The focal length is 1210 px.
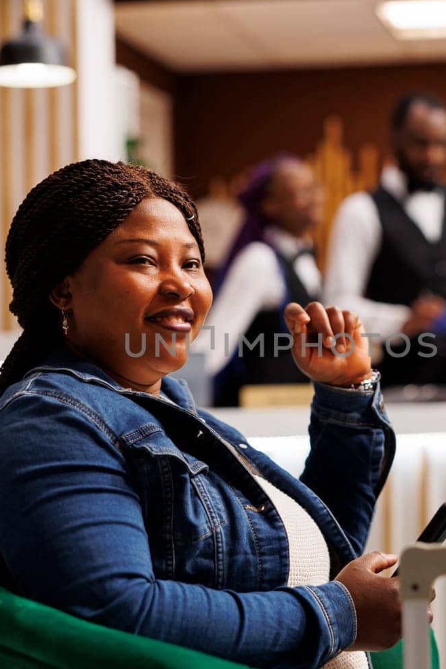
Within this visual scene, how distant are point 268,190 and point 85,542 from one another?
276 centimetres

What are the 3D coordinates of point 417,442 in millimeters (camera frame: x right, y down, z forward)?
(459, 255, 2822)

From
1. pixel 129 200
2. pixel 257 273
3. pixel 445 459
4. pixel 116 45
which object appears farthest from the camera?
pixel 116 45

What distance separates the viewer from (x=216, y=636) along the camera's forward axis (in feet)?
3.74

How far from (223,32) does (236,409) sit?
451 centimetres

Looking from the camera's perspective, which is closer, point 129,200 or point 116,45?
point 129,200

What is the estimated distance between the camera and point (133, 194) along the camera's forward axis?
1371 millimetres

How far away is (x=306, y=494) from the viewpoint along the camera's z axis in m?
1.48

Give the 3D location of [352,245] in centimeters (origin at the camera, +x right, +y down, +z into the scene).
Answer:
(48, -33, 445)

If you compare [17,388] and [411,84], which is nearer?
[17,388]

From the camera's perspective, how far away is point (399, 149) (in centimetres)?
442

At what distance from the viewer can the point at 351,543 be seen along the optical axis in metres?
1.57

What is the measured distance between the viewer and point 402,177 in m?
4.61

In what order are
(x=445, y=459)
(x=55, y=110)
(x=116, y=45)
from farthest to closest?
(x=116, y=45) > (x=55, y=110) > (x=445, y=459)

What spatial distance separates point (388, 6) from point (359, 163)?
5.49ft

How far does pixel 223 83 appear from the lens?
26.7ft

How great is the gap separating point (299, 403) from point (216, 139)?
5430 millimetres

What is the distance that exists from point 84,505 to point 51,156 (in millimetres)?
3545

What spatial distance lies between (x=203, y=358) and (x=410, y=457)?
1.83ft

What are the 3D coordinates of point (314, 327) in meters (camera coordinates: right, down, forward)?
(0.11, -0.01, 1.50)

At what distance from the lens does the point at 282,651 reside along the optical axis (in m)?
1.17

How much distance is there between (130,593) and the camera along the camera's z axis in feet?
3.66
